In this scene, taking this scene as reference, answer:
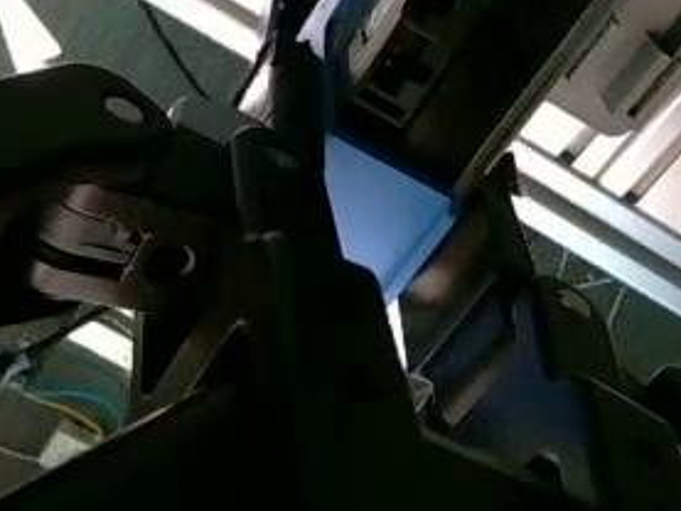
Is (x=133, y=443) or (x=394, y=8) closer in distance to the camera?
(x=133, y=443)

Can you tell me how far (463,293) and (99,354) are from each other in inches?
59.58

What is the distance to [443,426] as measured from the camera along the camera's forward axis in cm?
12.6

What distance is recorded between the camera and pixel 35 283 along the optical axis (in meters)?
0.105

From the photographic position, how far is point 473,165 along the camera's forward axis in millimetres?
138

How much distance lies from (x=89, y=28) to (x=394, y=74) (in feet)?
4.121

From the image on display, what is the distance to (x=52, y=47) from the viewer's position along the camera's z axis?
1322 mm

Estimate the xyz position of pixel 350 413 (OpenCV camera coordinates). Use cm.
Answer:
(0.1, 1.3, 8.3)

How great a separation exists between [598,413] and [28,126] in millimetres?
64

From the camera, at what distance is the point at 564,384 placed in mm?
105

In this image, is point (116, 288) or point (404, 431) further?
point (116, 288)

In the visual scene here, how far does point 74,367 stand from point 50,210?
155.9 cm

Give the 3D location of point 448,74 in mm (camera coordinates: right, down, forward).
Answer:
(15, -25, 135)

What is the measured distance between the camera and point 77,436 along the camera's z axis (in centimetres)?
167.4

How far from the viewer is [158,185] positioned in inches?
4.24

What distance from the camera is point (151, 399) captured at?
10.3 cm

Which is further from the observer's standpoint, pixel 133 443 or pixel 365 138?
pixel 365 138

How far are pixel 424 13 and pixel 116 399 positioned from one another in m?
1.564

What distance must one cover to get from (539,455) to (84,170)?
5.6 cm

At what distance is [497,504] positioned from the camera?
0.086 meters

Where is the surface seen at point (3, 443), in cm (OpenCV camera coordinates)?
(-59.0, 32.8, 168.9)

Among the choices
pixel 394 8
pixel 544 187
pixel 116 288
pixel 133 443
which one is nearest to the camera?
pixel 133 443

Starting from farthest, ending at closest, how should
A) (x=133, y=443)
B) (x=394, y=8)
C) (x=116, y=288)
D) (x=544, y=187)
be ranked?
(x=544, y=187)
(x=394, y=8)
(x=116, y=288)
(x=133, y=443)
